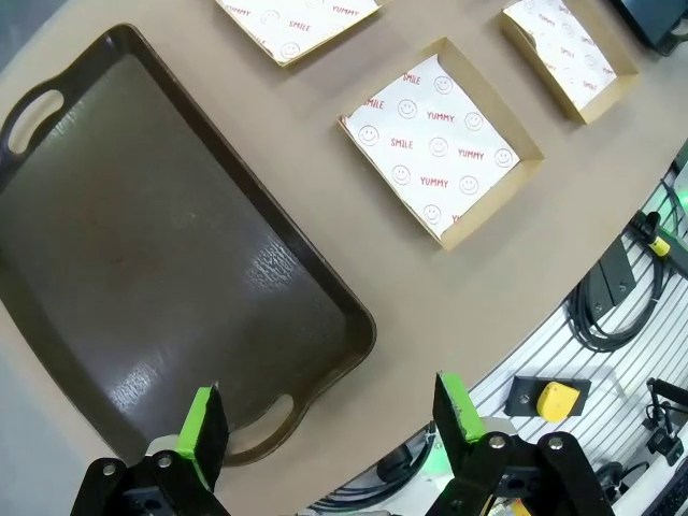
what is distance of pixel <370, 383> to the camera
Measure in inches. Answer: Roughly 13.6 inches from the viewpoint.
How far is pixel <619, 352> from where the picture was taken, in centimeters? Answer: Close to 52.4 centimeters.
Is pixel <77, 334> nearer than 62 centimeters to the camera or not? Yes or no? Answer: Yes.
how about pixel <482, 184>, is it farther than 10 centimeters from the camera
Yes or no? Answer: Yes.
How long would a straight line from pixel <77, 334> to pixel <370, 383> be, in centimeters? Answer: 29.1 centimeters or so.
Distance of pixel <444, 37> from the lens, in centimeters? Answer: It's roughly 29.8 centimeters from the lens.
